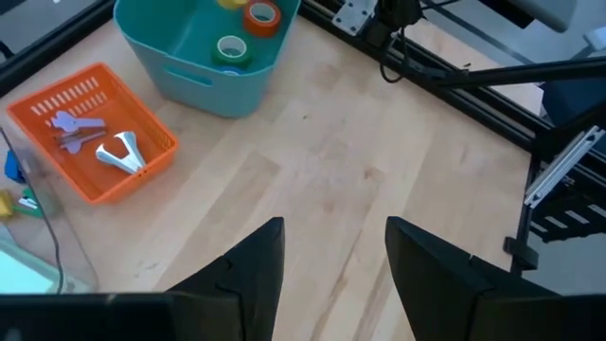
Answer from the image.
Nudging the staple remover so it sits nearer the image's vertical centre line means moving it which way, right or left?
right

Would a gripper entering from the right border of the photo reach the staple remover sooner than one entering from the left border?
no

